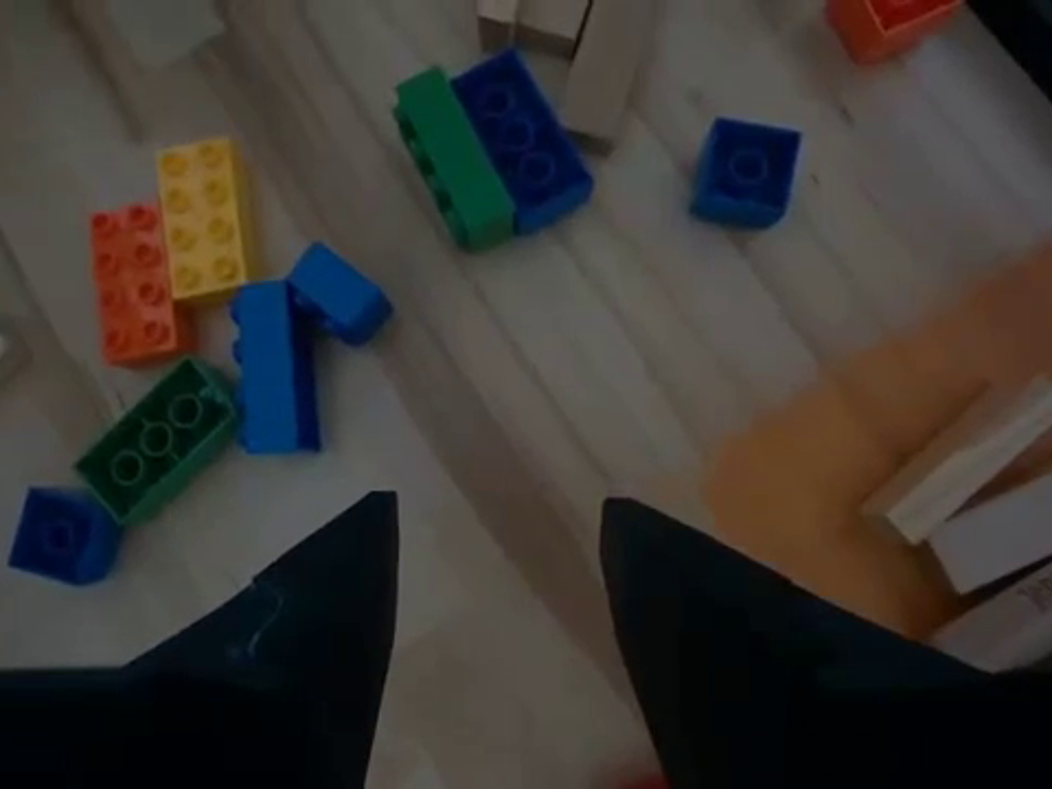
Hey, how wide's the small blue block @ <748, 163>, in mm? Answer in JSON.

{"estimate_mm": 35}

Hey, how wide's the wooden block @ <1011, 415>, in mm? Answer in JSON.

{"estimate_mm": 23}

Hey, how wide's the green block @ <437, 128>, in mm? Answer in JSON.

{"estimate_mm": 24}

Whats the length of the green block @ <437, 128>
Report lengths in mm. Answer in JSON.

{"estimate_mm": 69}

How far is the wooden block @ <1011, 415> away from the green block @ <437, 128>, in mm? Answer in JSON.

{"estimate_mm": 224}

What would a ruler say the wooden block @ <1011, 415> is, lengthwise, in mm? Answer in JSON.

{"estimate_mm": 72}

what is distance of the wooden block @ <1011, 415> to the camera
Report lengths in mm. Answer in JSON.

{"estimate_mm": 238}

